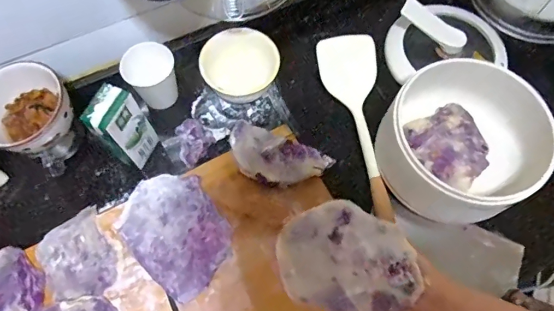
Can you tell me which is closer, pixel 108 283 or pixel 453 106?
pixel 108 283

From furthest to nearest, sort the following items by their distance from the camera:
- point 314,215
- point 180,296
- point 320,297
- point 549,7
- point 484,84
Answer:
point 549,7 > point 484,84 > point 180,296 > point 314,215 > point 320,297

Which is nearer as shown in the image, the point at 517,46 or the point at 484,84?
the point at 484,84

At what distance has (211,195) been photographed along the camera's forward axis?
565 mm

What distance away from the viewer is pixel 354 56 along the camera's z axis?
0.65m

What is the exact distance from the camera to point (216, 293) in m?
0.52

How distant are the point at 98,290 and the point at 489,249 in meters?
0.52

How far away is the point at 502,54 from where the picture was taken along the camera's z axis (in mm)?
687

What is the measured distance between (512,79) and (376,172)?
212 millimetres

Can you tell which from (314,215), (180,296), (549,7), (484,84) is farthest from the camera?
(549,7)

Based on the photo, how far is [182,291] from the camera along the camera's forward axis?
1.678 ft

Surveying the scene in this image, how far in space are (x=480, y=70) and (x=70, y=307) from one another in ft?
1.98

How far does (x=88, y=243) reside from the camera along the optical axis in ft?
1.75

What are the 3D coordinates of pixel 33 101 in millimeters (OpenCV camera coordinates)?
(-327, -72, 550)

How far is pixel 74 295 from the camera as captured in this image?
506 mm

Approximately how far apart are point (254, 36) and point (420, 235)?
1.263 feet

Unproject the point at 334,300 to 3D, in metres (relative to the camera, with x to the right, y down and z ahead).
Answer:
(0.055, 0.140, 0.396)

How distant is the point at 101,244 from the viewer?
1.750ft

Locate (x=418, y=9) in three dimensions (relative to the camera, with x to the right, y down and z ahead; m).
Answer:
(0.225, -0.232, 0.652)

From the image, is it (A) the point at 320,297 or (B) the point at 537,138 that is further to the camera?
(B) the point at 537,138

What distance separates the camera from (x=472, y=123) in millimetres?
590

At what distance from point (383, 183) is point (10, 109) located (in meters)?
0.51

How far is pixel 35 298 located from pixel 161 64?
343 millimetres
